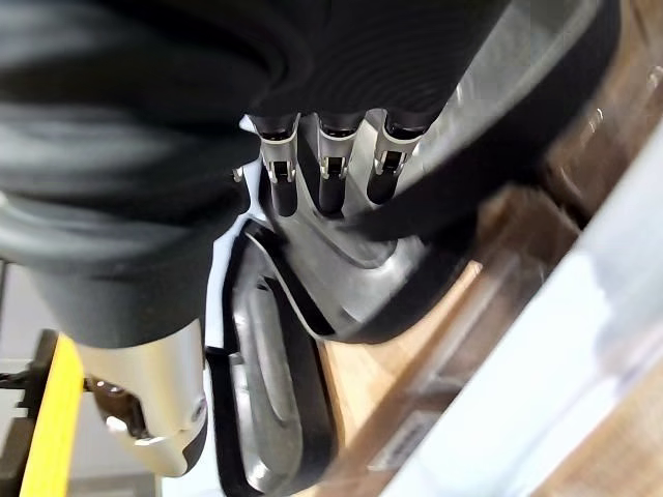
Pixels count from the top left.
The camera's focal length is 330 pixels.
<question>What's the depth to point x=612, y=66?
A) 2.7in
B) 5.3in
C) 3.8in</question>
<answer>B</answer>
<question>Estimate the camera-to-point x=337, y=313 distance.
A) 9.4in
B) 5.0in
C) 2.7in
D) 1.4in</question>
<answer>A</answer>
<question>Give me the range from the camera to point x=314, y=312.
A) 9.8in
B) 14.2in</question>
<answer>A</answer>
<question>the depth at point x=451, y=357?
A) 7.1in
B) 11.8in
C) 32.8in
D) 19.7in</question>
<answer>A</answer>
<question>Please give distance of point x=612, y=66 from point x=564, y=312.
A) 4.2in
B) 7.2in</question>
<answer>A</answer>
